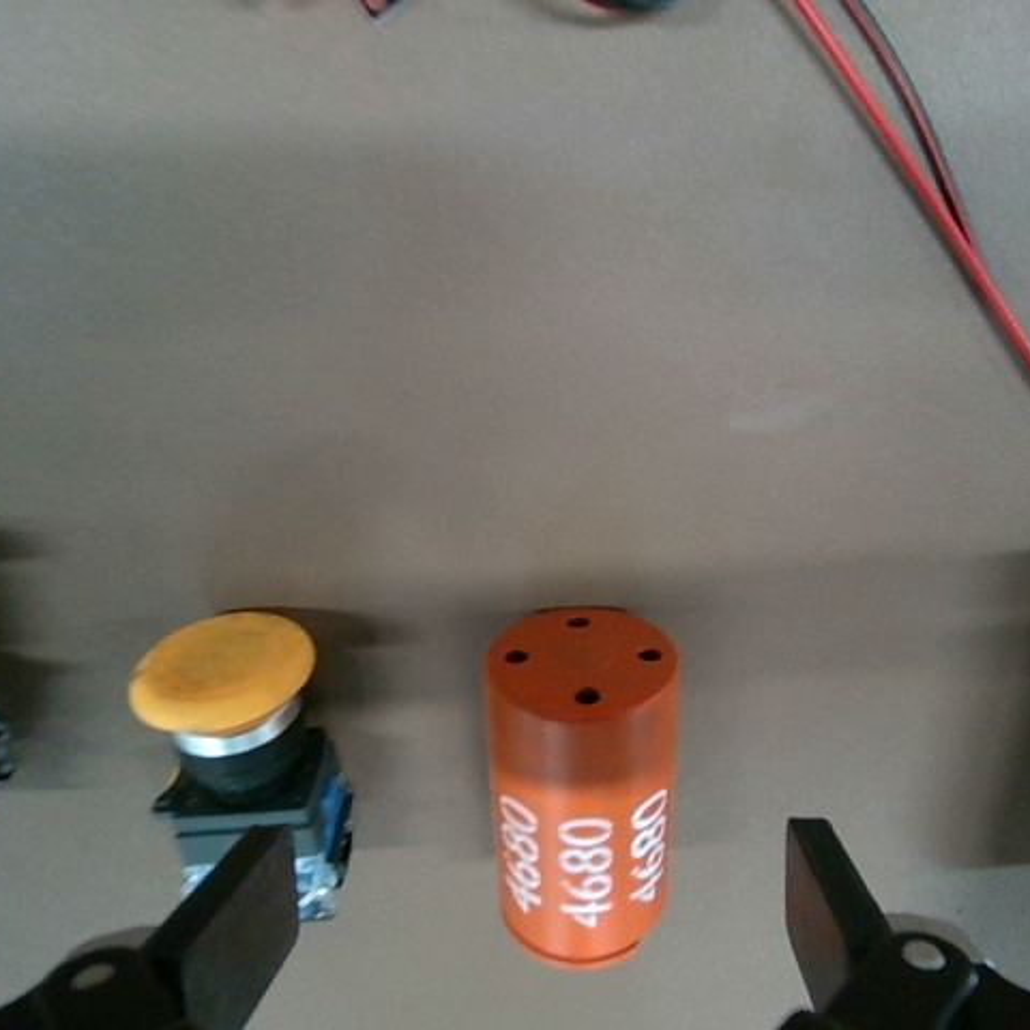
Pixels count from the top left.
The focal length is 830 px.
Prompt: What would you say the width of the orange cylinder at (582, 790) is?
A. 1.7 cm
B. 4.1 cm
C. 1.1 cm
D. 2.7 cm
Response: B

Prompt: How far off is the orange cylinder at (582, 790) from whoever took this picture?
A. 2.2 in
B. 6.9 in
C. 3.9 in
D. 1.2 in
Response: B

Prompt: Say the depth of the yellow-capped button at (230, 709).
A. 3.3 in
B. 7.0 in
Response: B

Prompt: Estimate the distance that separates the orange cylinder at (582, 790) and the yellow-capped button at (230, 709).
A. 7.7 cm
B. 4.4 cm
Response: A

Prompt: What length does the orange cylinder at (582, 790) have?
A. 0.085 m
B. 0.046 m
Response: A

